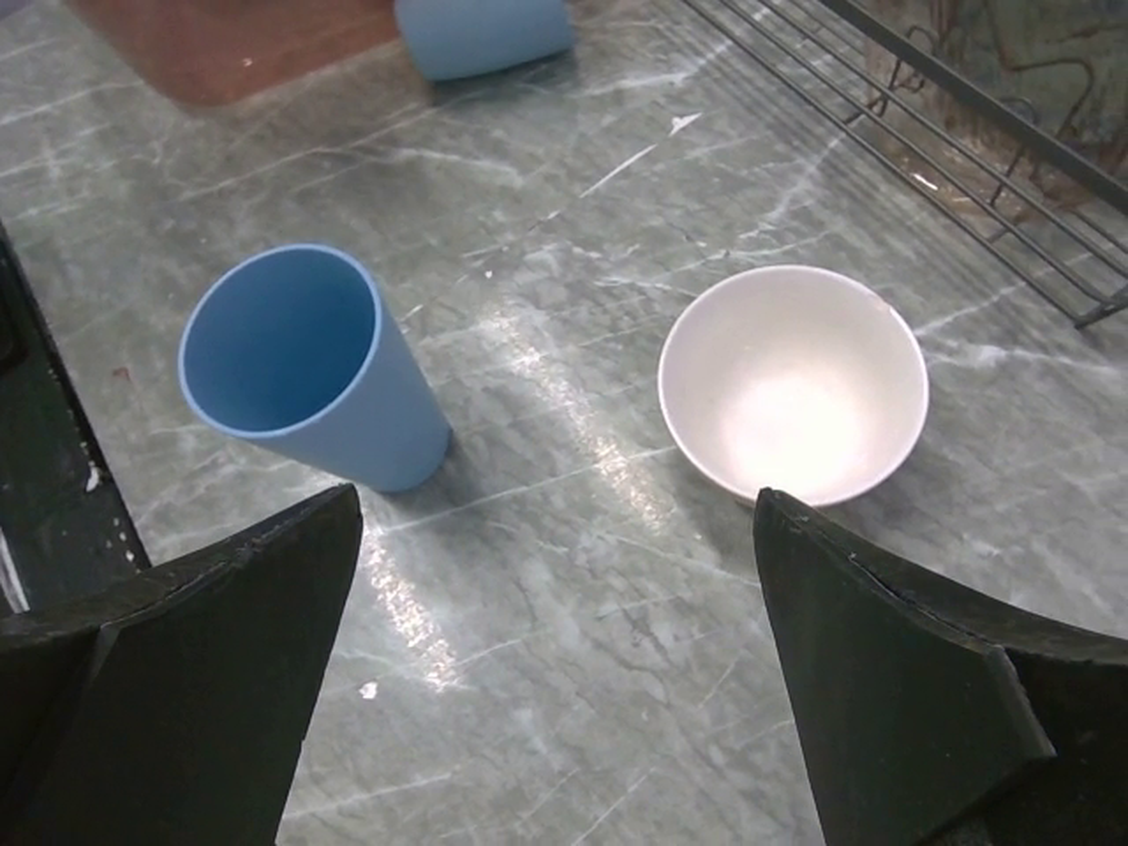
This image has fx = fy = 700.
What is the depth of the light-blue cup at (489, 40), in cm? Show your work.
Actual size ≈ 11.0 cm
Opposite edges: (404, 40), (573, 40)
Apparent size = 573 − 404 = 169 px
Depth = focal length × actual size / apparent size = 700 × 11.0 / 169 = 45.6 cm
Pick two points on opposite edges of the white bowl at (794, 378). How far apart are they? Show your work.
Actual size ≈ 11.5 cm
Opposite edges: (660, 385), (927, 385)
Apparent size = 927 − 660 = 267 px
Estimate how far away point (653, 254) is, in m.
0.41
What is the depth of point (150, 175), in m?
0.50
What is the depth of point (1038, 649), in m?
0.07
